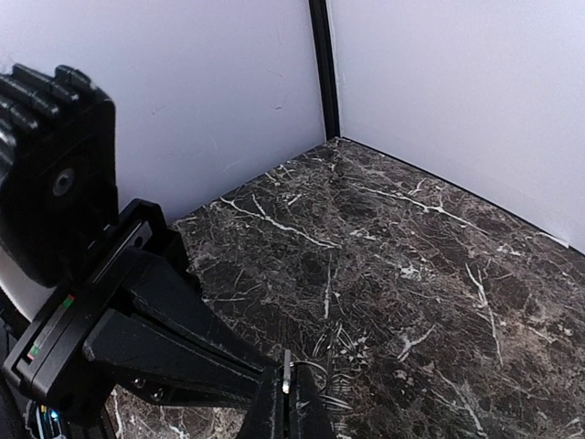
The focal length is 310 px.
Input: Verify: the point at x=341, y=254 has smaller depth from the camera than the point at x=153, y=339.
Output: No.
Input: How far away from the viewer does the point at x=369, y=338 sit?
Output: 36.2 cm.
Input: Depth-wise, the point at x=343, y=237 or the point at x=169, y=274: which comes first?
Output: The point at x=169, y=274.
Input: The point at x=142, y=262: less than 5 cm from camera?
Output: No.
Input: How far is the point at x=418, y=387 away from the point at x=153, y=339?
Output: 32.1 cm.
Input: camera to the point at x=418, y=387 distance pls
Output: 30.0 cm.
